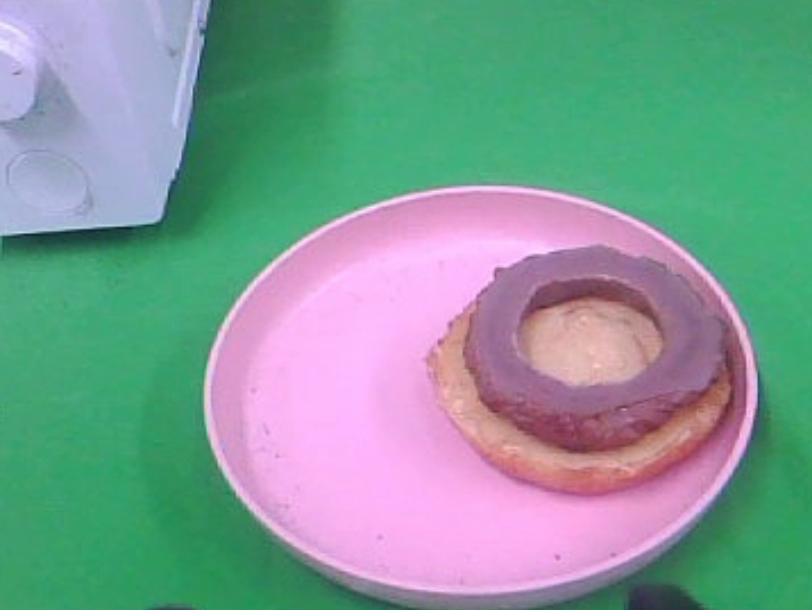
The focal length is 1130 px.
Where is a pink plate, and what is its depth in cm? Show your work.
Pixel: (336, 445)
Edge pixels: (205, 399), (756, 399)
Apparent span = 756 - 205 = 551 px
True span ~ 21.2 cm
Distance = focal length * true span / apparent span = 1130 * 21.2 / 551 = 43.5 cm
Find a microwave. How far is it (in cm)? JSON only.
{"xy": [5, 26], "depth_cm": 44.0}
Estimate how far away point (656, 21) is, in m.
0.637
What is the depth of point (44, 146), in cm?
48.8
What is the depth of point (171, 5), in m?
0.554
